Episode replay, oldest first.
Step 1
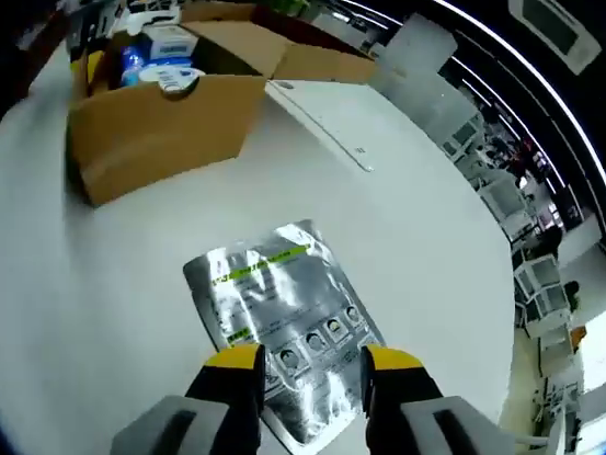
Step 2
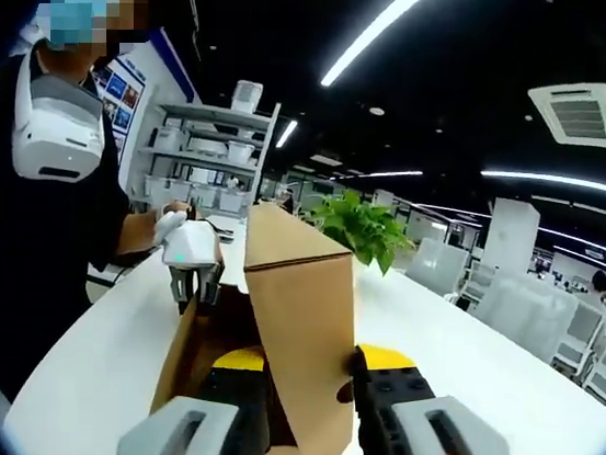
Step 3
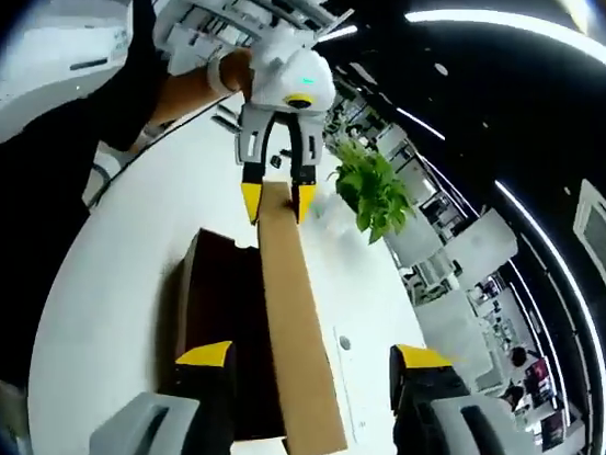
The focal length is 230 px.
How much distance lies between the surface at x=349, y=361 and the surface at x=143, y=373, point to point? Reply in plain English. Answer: The distance separating the surface at x=349, y=361 and the surface at x=143, y=373 is roughly 44.2 cm.
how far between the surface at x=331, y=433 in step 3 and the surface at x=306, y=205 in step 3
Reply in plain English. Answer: Measured in 3D, the distance from the surface at x=331, y=433 in step 3 to the surface at x=306, y=205 in step 3 is 22.4 cm.
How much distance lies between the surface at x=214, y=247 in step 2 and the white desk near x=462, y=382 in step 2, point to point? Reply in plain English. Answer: The direct distance between the surface at x=214, y=247 in step 2 and the white desk near x=462, y=382 in step 2 works out to 53.5 cm.
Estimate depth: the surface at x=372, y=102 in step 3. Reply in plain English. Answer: The z-distance from the camera to the surface at x=372, y=102 in step 3 is 465.4 cm.
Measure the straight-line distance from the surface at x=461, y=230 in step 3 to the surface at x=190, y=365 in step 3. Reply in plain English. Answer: Measured point to point, the surface at x=461, y=230 in step 3 and the surface at x=190, y=365 in step 3 are 588.7 cm apart.
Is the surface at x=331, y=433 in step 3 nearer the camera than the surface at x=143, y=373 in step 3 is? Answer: Yes
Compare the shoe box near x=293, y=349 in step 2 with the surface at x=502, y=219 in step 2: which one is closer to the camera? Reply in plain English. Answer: Of the shoe box near x=293, y=349 in step 2 and the surface at x=502, y=219 in step 2, the shallower in depth is the shoe box near x=293, y=349 in step 2.
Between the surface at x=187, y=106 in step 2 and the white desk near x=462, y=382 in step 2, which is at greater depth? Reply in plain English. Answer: Checking the surface at x=187, y=106 in step 2 against the white desk near x=462, y=382 in step 2, the farther from the camera turns out to be the surface at x=187, y=106 in step 2.
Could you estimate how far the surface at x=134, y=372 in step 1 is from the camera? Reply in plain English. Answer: From the look of it, the surface at x=134, y=372 in step 1 is 9.1 cm from the camera.
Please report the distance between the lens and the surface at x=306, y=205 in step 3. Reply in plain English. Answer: The surface at x=306, y=205 in step 3 has a depth from the camera of 26.3 cm.
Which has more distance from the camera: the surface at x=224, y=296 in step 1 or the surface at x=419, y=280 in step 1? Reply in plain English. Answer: Of the surface at x=419, y=280 in step 1 and the surface at x=224, y=296 in step 1, the more remote from the camera is the surface at x=419, y=280 in step 1.
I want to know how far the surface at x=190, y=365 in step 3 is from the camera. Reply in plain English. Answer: Along the camera's viewing axis, the surface at x=190, y=365 in step 3 is 7.3 cm out.
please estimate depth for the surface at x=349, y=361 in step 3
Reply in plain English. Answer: Seen from the camera, the surface at x=349, y=361 in step 3 lies at a depth of 47.6 cm.
